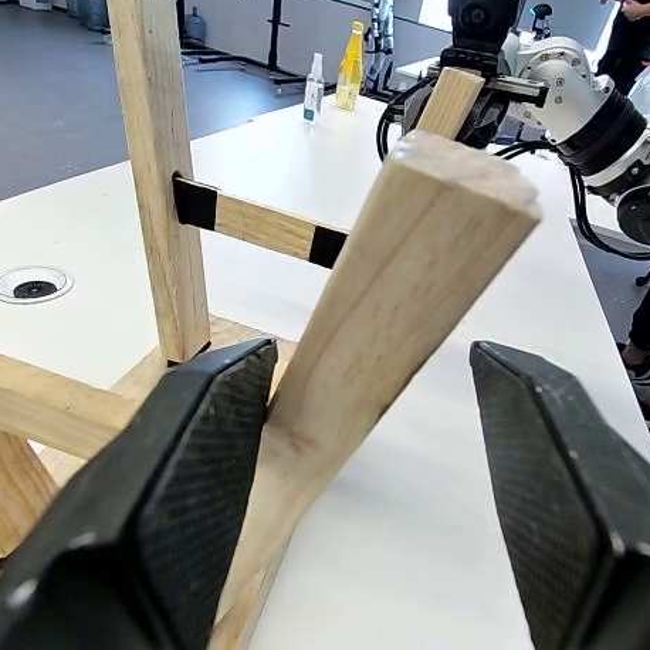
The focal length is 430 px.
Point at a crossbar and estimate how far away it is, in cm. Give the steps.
Location: (264, 227)
Edges: (247, 242), (259, 206)
Size in the image = √((259 − 247)² + (242 − 206)²) = 38 px
True size ≈ 2.0 cm
Depth = focal length × true size ÷ size in the image = 430 × 2.0 ÷ 38 = 22.6 cm
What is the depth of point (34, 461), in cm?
18.1
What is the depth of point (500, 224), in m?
0.068
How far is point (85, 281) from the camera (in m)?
0.387
